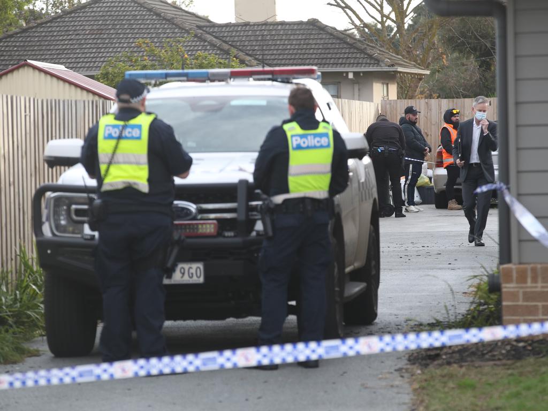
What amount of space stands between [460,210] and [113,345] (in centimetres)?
3117

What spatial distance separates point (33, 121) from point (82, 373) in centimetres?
1045

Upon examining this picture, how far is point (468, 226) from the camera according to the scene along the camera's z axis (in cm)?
3641

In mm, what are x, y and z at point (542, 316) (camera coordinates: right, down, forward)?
(1729, 715, 14383)

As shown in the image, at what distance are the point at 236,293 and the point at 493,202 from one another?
30.3 metres

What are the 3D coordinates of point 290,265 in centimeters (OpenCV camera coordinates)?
(10, 37, 1397)

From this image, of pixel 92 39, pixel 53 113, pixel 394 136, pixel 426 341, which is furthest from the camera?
pixel 92 39

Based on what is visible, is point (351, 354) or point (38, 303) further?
point (38, 303)

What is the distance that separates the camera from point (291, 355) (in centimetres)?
1370

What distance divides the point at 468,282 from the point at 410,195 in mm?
22630

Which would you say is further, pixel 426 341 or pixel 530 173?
pixel 530 173

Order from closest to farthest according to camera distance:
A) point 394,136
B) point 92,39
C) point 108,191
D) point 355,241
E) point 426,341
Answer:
point 426,341 → point 108,191 → point 355,241 → point 394,136 → point 92,39

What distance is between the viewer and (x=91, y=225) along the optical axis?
13.7m

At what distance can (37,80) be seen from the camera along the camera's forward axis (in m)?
48.6

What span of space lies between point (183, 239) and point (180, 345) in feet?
8.19

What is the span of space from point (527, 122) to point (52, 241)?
10.4 feet

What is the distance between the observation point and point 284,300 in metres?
14.0

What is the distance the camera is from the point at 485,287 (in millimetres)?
17531

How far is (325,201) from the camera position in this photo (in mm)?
14141

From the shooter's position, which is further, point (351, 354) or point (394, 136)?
point (394, 136)

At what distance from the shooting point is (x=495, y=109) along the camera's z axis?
59281 mm

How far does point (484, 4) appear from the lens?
1488 cm

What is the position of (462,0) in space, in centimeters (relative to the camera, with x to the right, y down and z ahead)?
(127, -137, 1498)
